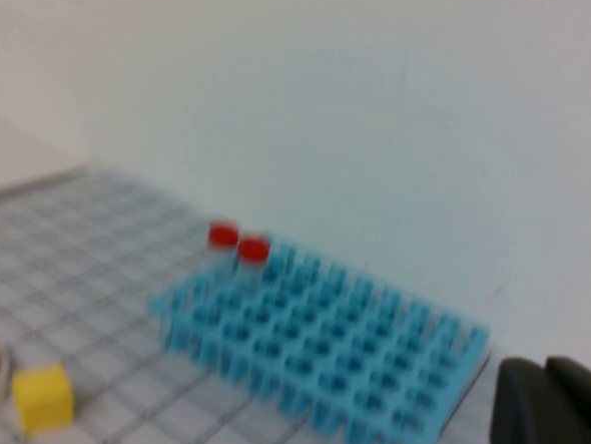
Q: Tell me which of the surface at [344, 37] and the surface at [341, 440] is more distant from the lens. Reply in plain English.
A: That's the surface at [344, 37].
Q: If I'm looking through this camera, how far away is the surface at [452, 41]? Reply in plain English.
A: Depth: 0.564 m.
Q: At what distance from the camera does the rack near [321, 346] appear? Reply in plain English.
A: It's about 0.519 m away.
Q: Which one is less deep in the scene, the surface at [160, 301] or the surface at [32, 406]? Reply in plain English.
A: the surface at [32, 406]
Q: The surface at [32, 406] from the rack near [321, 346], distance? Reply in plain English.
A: Around 0.228 m.
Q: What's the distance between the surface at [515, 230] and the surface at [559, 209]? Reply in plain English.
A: Looks like 0.044 m.
